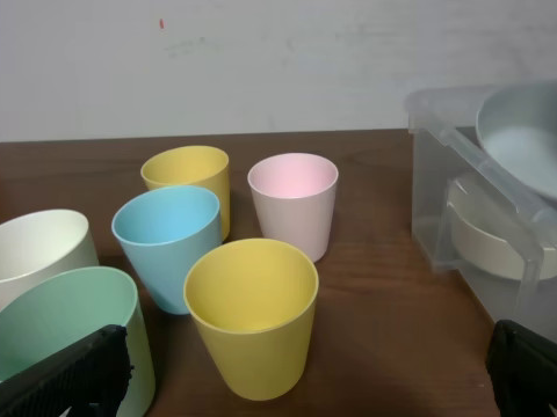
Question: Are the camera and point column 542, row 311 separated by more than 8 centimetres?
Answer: yes

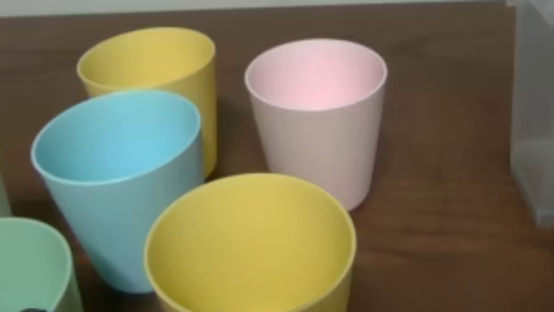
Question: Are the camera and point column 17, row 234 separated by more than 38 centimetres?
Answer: no

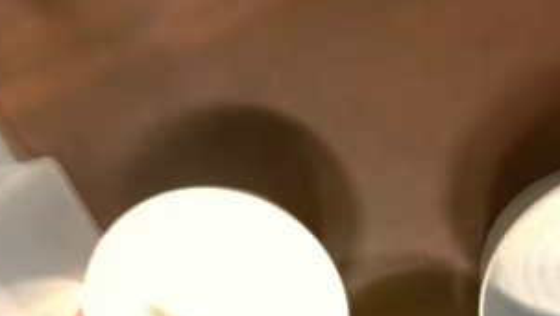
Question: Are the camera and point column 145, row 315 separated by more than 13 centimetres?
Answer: yes

